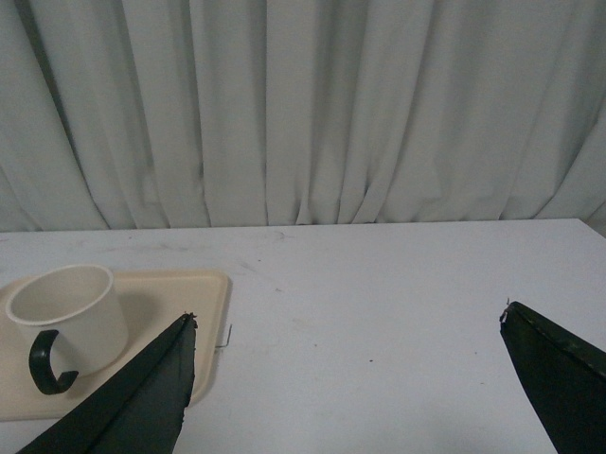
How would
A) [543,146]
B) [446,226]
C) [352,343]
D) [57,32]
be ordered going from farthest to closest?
1. [446,226]
2. [543,146]
3. [57,32]
4. [352,343]

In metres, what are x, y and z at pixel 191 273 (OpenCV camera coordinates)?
(-0.159, 0.060, 0.538)

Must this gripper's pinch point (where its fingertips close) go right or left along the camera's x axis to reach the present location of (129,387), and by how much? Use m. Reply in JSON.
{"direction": "left", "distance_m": 0.041}

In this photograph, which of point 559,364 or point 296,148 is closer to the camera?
point 559,364

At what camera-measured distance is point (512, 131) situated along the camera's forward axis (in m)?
0.57

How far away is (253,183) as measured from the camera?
24.15 inches

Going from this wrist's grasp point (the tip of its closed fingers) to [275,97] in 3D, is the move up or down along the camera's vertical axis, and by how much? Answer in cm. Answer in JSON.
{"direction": "up", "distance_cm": 20.7}

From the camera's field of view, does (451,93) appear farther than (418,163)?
No

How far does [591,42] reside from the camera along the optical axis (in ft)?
1.67

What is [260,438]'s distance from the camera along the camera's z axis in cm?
34.3

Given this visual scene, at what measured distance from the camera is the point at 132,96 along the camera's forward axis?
520 mm

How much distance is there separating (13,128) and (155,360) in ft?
2.04

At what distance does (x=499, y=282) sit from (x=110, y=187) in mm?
614

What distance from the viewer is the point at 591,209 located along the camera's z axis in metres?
0.68

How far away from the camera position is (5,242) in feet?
2.08

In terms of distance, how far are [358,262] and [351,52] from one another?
0.30 meters

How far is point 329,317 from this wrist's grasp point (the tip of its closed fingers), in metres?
0.39

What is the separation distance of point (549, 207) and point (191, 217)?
2.091ft

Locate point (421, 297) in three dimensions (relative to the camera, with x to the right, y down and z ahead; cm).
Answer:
(16.0, 8.9, 51.0)

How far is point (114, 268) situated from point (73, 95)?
9.96 inches

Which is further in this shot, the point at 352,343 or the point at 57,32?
the point at 57,32

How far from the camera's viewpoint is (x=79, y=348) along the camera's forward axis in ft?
1.20

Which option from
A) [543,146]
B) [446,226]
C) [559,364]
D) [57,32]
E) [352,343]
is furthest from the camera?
[446,226]

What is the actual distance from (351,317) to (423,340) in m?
0.09

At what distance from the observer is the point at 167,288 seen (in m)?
0.52

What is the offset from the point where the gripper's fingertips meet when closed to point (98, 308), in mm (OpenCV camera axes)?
(-208, 53, 267)

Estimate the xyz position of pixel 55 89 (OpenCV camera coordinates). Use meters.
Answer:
(-0.350, -0.201, 0.527)
